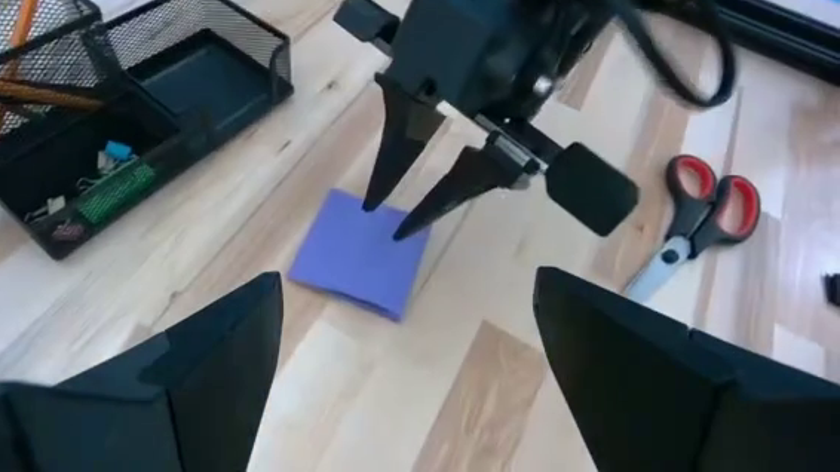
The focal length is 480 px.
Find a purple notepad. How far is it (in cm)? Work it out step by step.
Pixel: (365, 251)
Endpoints: (309, 230), (418, 273)
Span in pixels = √((418 - 309)² + (273 - 230)²) = 117 px
Physical span ≈ 7.7 cm
Distance from the camera = focal length × physical span / span in pixels = 480 × 7.7 / 117 = 31.6 cm
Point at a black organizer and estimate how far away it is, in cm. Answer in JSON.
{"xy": [196, 48], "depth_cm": 40.0}
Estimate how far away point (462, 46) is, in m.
0.187
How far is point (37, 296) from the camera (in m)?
0.276
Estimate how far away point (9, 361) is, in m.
0.255
